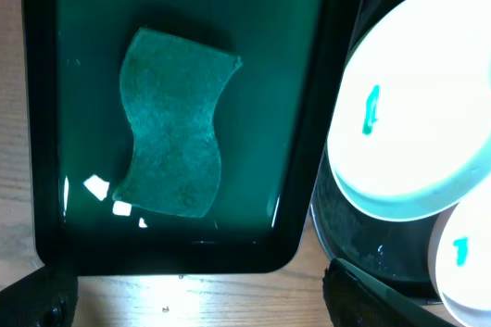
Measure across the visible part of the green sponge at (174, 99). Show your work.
Physical span ≈ 11.2 cm
Edge pixels: (154, 211), (186, 39)
Span in the image = √((186 - 154)² + (211 - 39)²) = 175 px
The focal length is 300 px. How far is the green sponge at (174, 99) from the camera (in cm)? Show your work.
Depth = focal length × physical span / span in the image = 300 × 11.2 / 175 = 19.2 cm
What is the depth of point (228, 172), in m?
0.238
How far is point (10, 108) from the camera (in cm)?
19.8
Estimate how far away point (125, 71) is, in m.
0.178
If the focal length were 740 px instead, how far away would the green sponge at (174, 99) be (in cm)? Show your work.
Depth = focal length × physical span / span in the image = 740 × 11.2 / 175 = 47.4 cm
